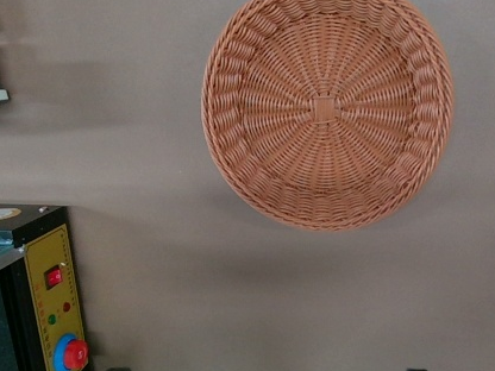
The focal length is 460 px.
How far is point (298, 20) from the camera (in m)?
0.547
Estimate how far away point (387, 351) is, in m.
0.693
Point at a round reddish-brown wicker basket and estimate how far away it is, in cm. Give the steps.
Position in the image: (329, 104)
Opposite edges: (202, 101), (452, 101)
Span in pixels = 452 - 202 = 250 px
True span: about 28.9 cm
Depth = focal length * true span / span in pixels = 460 * 28.9 / 250 = 53.2 cm
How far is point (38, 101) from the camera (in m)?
0.615
